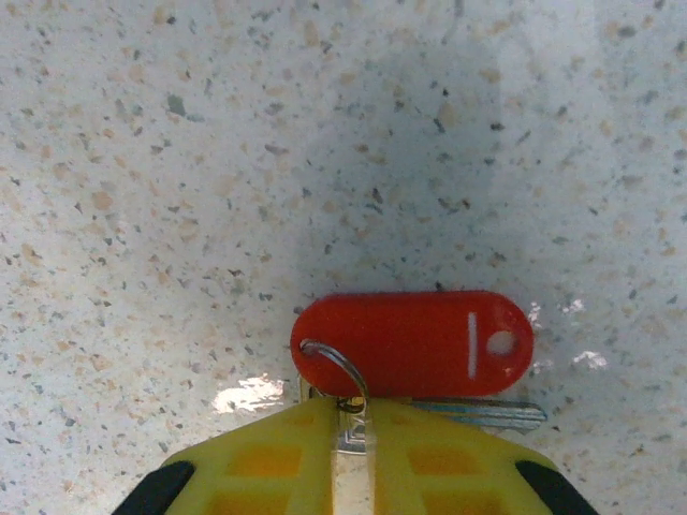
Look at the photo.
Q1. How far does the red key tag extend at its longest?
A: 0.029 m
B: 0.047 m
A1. B

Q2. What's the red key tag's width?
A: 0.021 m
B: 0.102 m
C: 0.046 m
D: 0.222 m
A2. A

